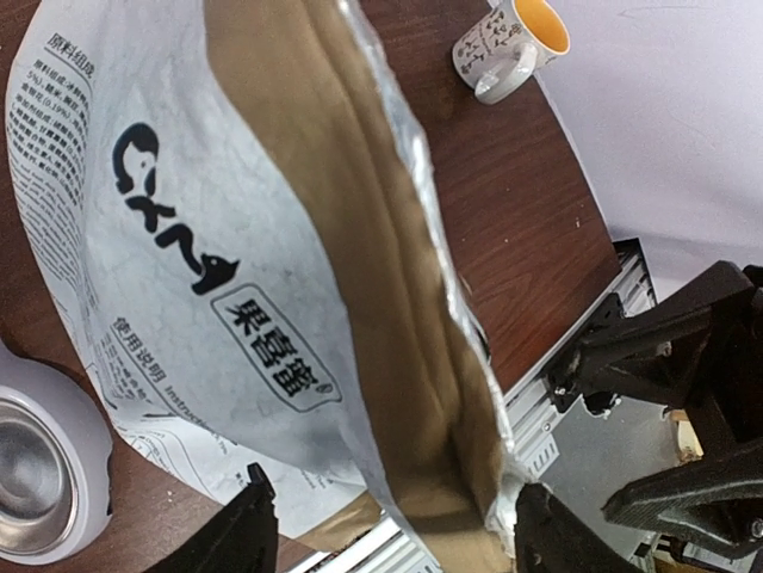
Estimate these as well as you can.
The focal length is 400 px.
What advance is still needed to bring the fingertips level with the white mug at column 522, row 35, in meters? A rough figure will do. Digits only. 0.35
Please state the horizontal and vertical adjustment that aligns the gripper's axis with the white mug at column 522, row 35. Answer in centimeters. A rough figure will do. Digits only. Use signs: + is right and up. +13, +19
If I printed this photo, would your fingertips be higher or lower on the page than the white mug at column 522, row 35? lower
